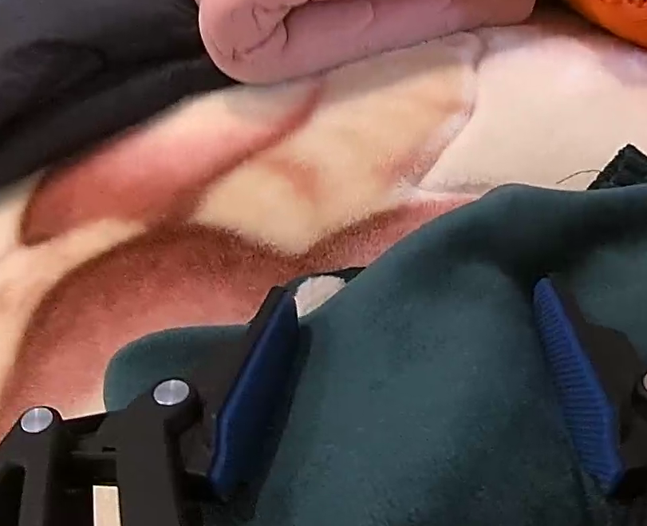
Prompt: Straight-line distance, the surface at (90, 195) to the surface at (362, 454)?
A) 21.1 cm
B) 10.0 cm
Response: A) 21.1 cm

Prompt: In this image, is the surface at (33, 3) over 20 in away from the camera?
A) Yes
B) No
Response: B) No

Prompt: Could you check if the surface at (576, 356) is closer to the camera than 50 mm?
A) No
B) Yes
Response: A) No

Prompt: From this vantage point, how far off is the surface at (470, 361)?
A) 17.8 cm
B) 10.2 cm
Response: B) 10.2 cm

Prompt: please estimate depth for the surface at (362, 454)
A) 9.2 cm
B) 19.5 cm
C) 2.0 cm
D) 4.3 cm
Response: A) 9.2 cm

